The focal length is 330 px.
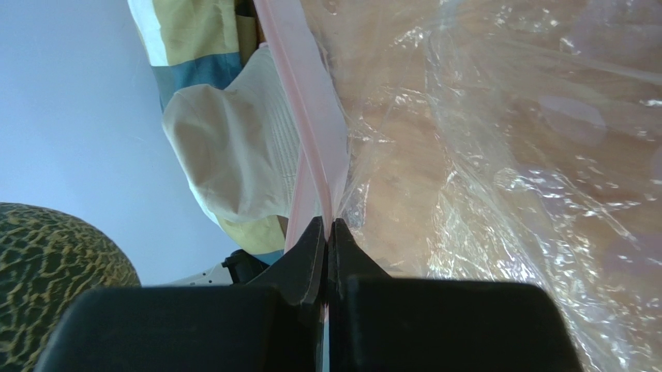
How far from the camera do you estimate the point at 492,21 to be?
0.558 feet

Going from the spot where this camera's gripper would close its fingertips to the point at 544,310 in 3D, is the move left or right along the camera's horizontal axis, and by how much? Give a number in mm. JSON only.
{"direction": "right", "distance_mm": 22}

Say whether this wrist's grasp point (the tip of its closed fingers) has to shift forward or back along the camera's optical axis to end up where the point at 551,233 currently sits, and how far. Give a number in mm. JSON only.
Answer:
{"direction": "forward", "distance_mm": 27}

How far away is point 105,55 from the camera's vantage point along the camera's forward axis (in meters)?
0.67

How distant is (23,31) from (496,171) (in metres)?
0.84

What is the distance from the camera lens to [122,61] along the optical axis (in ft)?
2.25

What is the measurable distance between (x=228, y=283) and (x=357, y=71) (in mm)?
463

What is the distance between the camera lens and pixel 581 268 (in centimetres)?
16.7

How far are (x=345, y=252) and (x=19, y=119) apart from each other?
2.891ft

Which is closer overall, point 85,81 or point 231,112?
point 231,112

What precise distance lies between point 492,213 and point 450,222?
0.04 meters

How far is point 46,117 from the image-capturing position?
697 millimetres

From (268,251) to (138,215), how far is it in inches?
18.25

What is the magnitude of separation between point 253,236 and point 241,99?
11.83 inches

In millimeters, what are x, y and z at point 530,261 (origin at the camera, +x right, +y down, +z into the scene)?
(119, 44, 193)

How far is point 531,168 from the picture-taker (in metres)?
0.18

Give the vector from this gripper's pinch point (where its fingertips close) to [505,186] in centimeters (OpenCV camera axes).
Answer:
(10.5, -1.6, 4.4)

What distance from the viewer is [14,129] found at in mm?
692

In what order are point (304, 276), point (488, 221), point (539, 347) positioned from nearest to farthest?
point (539, 347) < point (304, 276) < point (488, 221)

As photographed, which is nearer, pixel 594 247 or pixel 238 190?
pixel 594 247

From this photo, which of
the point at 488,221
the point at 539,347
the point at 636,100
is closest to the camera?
the point at 539,347

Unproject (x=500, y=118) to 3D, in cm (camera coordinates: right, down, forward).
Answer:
(9.6, -3.7, 18.2)

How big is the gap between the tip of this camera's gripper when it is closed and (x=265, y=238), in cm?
47.5

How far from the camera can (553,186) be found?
167mm

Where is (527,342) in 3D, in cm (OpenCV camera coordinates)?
(1.8, 1.4, 3.0)

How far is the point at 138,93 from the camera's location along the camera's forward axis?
724 millimetres

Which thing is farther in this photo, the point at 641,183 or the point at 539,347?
the point at 641,183
